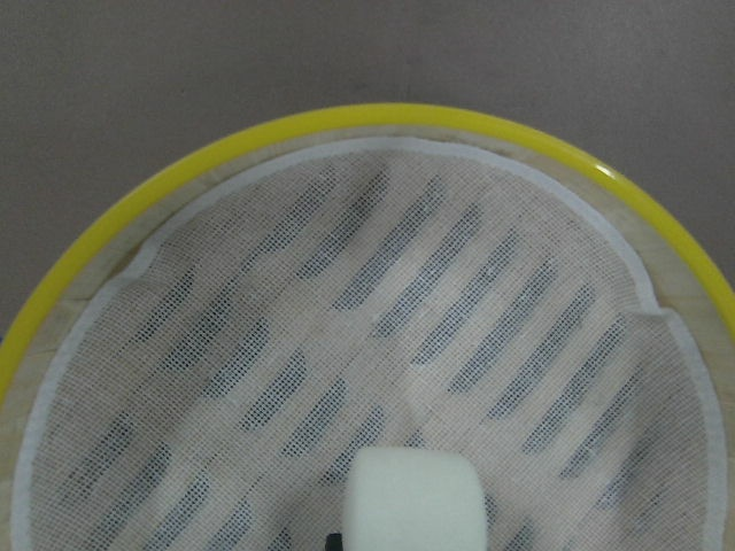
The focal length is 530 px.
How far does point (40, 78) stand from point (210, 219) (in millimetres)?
94

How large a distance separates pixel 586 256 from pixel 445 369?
0.059 meters

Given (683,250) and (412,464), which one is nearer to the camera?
(412,464)

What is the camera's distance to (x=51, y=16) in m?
0.194

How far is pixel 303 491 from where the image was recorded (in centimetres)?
17.0

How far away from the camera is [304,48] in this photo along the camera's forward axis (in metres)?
0.201

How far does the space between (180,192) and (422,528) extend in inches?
4.02

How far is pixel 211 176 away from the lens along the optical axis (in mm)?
145

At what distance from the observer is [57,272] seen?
0.436ft

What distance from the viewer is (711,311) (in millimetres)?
154

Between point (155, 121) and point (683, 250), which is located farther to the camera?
point (155, 121)

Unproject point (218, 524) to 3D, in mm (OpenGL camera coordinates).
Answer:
(-47, -77, -167)

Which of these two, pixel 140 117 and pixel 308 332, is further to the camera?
pixel 140 117

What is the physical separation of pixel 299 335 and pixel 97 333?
0.195ft

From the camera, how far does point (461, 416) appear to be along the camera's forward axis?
176 millimetres

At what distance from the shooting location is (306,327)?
17.2 centimetres

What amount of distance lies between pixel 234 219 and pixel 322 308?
0.128 ft

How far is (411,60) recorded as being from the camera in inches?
8.05

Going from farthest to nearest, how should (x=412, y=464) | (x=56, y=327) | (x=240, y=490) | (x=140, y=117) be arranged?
(x=140, y=117) → (x=240, y=490) → (x=56, y=327) → (x=412, y=464)

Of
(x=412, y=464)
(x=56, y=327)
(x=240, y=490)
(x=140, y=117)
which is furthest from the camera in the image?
(x=140, y=117)

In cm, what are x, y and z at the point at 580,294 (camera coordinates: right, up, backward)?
(7.1, -0.5, -18.0)

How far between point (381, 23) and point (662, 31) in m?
0.113

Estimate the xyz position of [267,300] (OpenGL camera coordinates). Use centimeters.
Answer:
(-3.2, -0.7, -17.1)
